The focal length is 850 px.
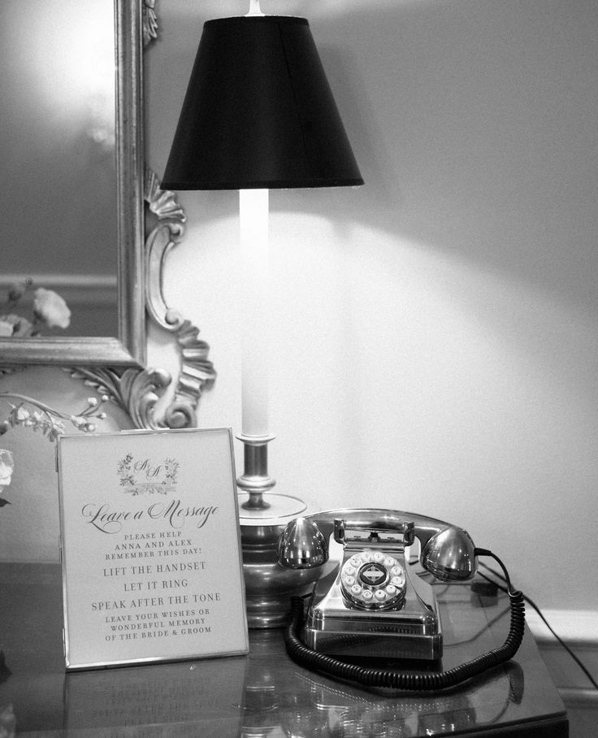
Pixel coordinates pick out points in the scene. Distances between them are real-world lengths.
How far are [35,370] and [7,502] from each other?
0.25 meters

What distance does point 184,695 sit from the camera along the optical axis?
1002 millimetres

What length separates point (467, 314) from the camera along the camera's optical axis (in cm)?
140

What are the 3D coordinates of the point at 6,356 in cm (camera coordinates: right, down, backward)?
(-48, -2, -141)

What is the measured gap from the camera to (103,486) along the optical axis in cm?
111

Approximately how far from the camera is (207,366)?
1.43 m

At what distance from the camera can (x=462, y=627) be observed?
120cm

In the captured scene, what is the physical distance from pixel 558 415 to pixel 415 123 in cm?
53

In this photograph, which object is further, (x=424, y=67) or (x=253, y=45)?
(x=424, y=67)

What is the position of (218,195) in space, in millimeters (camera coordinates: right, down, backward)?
(-132, -282, -1391)

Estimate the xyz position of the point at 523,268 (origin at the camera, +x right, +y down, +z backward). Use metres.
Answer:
(0.36, -0.16, -1.38)

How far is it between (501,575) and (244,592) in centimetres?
54

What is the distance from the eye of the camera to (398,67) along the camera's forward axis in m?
1.34

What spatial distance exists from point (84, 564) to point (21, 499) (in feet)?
1.46

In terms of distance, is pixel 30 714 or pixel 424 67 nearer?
pixel 30 714

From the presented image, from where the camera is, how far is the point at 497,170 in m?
1.36

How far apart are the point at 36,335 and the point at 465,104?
0.78 metres

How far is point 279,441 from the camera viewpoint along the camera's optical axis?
145 centimetres

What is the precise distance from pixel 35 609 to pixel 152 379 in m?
0.40

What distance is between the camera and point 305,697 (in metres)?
1.01

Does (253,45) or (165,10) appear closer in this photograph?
(253,45)
